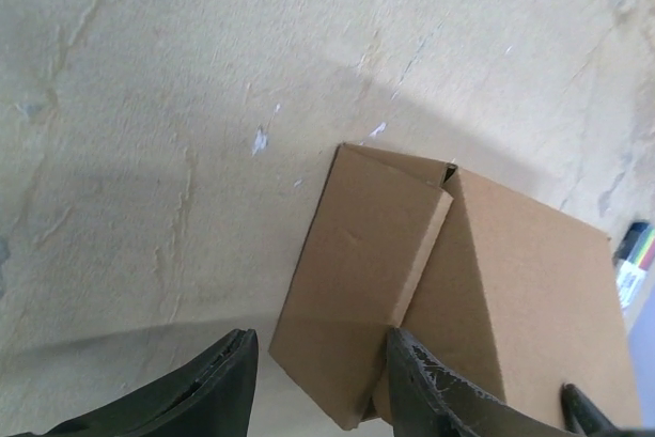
The sideways correction needed to align the end effector with the box at <442, 256> is 3.9 cm right.
In this image, the depth of the box at <442, 256> is roughly 14.6 cm.
